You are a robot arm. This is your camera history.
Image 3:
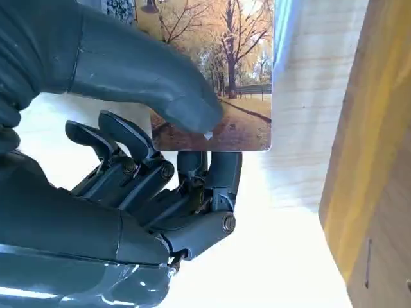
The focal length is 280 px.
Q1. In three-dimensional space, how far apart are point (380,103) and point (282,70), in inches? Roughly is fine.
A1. 2 inches.

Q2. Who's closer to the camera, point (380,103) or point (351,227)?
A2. Point (380,103).

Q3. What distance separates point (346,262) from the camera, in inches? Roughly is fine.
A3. 6 inches.

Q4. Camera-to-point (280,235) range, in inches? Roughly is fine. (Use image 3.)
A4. 9 inches.

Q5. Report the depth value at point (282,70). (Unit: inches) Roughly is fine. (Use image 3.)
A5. 6 inches.

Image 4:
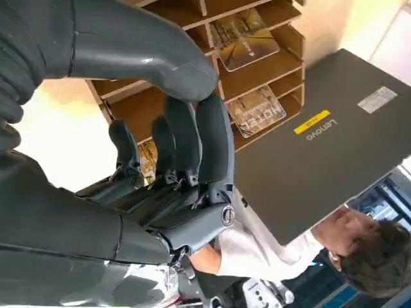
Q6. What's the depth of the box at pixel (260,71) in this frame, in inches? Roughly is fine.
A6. 11 inches.

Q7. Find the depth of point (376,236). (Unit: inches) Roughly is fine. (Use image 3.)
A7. 5 inches.

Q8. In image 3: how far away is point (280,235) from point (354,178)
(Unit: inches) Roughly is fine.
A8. 4 inches.

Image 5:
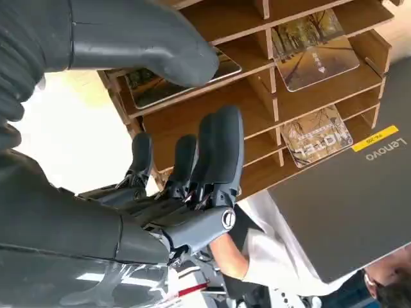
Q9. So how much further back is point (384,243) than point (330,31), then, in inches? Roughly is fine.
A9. 6 inches.

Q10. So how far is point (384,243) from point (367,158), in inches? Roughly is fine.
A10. 5 inches.

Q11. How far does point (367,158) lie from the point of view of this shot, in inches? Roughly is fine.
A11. 15 inches.

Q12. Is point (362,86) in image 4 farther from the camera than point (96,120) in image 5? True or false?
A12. True.

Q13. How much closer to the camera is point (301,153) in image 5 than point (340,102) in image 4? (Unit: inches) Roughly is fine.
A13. 10 inches.

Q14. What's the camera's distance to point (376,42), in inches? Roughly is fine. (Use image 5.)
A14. 8 inches.

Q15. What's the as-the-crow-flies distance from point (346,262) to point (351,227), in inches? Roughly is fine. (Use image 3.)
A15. 1 inch.

